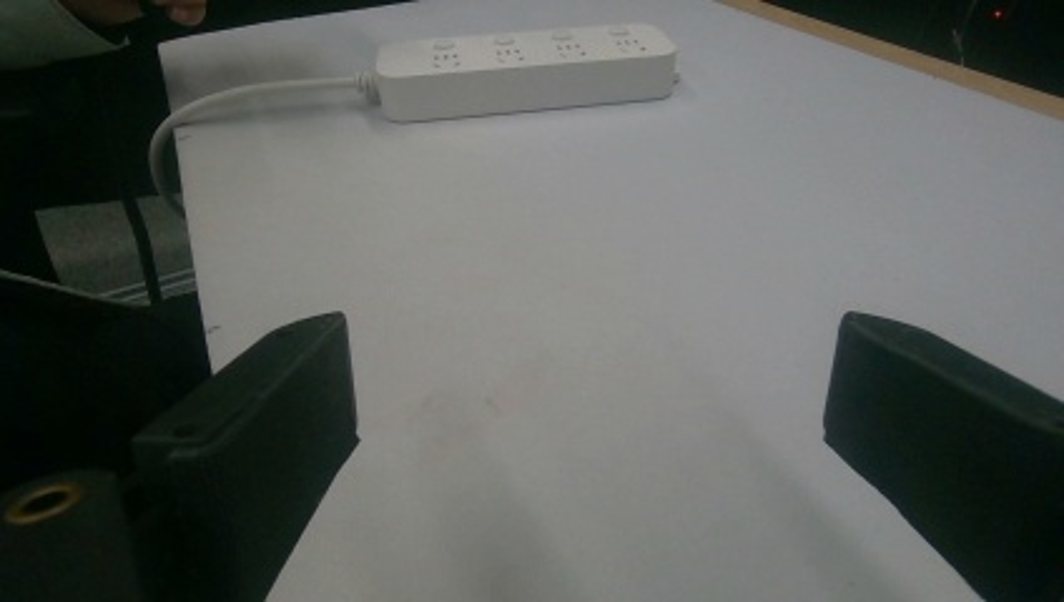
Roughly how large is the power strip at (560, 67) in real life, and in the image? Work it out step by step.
Actual span ≈ 19.6 cm
Edge pixels: (377, 84), (674, 58)
Span in the image = √((674 − 377)² + (84 − 58)²) = 298 px
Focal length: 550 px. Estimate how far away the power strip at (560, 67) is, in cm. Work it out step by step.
Distance = focal length × actual span ÷ span in the image = 550 × 19.6 ÷ 298 = 36.2 cm
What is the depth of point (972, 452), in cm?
7.0
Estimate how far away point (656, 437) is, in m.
0.186
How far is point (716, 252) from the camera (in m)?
0.259
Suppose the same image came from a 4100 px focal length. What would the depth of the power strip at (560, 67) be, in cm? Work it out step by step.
Distance = focal length × actual span ÷ span in the image = 4100 × 19.6 ÷ 298 = 269.7 cm
